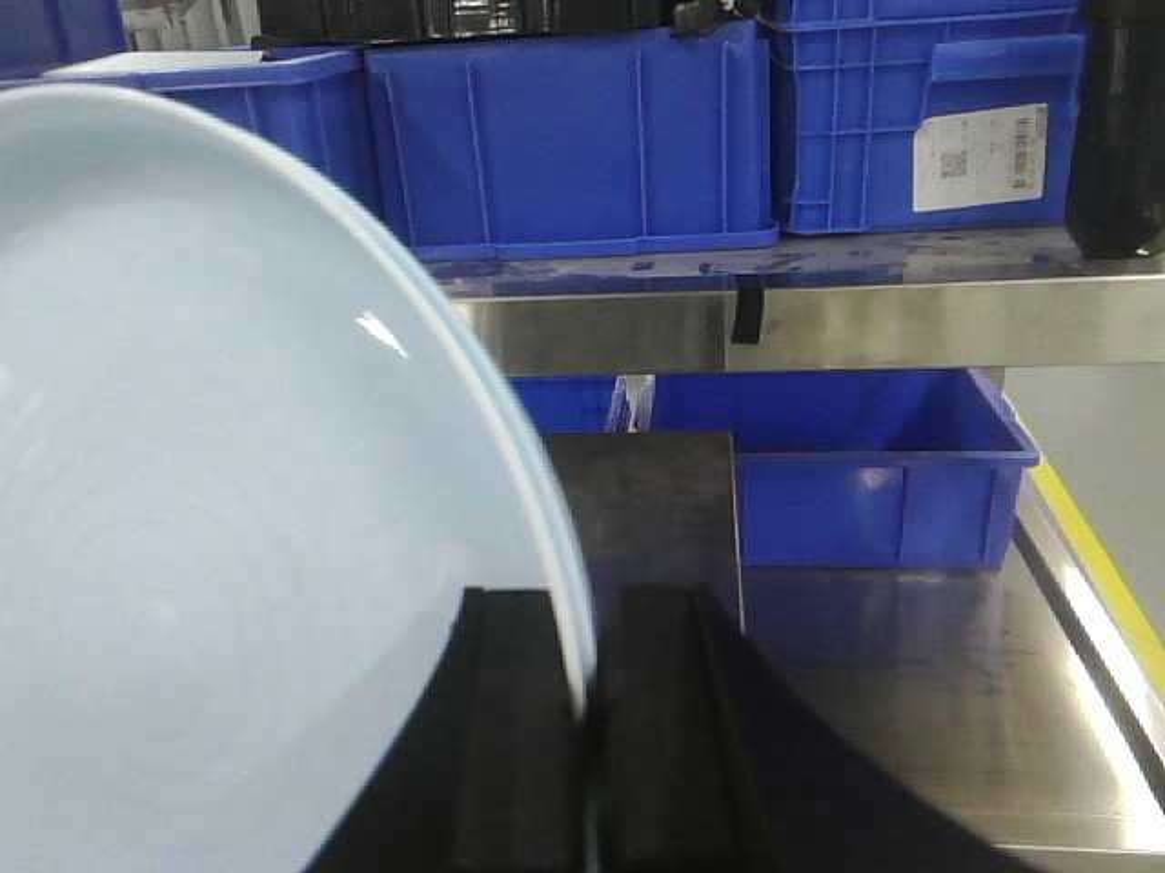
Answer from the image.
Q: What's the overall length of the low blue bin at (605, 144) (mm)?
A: 320 millimeters
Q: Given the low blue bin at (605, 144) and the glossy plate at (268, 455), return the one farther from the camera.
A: the low blue bin
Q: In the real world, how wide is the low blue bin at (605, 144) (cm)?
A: 16.9 centimeters
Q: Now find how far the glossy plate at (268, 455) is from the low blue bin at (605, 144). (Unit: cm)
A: 61.2 centimeters
